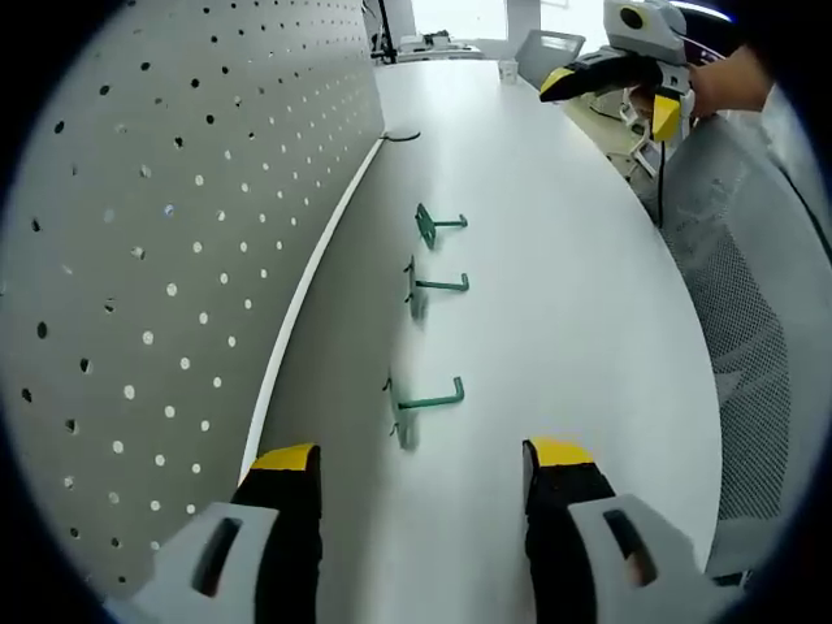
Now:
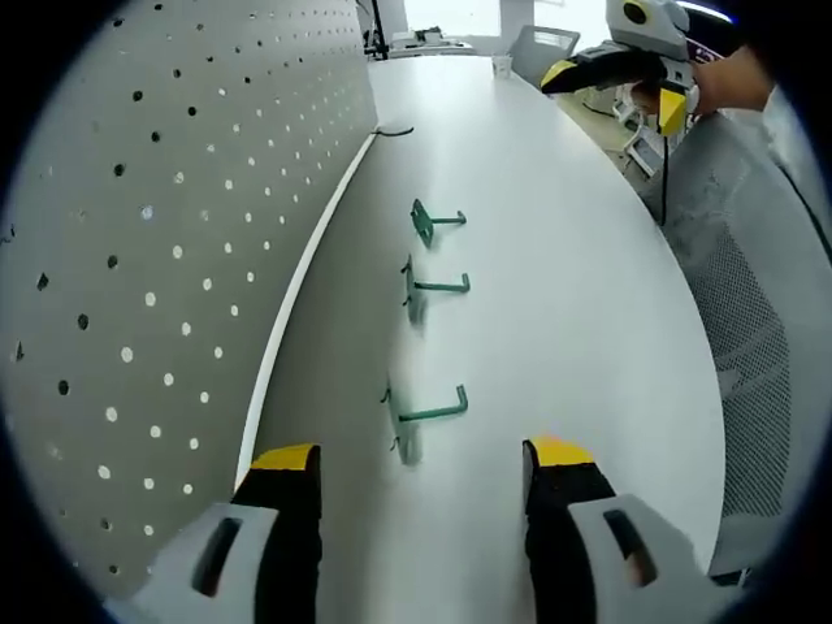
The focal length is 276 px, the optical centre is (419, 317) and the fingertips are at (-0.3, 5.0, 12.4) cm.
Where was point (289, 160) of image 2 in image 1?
[300, 164]
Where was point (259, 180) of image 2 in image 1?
[272, 183]
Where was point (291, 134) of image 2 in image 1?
[302, 141]
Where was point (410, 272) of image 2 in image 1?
[412, 271]
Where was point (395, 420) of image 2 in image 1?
[395, 408]
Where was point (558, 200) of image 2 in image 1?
[558, 204]
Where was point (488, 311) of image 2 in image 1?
[487, 309]
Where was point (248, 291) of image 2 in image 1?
[261, 287]
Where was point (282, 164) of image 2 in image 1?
[294, 168]
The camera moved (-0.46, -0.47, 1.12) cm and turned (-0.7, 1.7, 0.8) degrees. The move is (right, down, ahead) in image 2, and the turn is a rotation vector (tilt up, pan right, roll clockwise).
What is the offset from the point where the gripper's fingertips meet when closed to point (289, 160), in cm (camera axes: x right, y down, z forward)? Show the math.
Same point in image 1: (300, 164)
Lens distortion: too large to triangulate
Depth: about 16.3 cm
Right of the camera: about -9.7 cm
Down from the camera: about -11.6 cm
From the fingertips = (right, down, depth) - fingertips = (-9.7, -11.6, 16.3) - (-0.3, 5.0, 12.4) = (-9.4, -16.6, 3.9) cm
Between the fingers? no
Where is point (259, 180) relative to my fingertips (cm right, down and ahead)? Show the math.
Same point in image 1: (272, 183)
Lens distortion: too large to triangulate
Depth: about 13.7 cm
Right of the camera: about -10.2 cm
Down from the camera: about -8.7 cm
From the fingertips = (right, down, depth) - fingertips = (-10.2, -8.7, 13.7) - (-0.3, 5.0, 12.4) = (-9.9, -13.7, 1.3) cm
Between the fingers? no
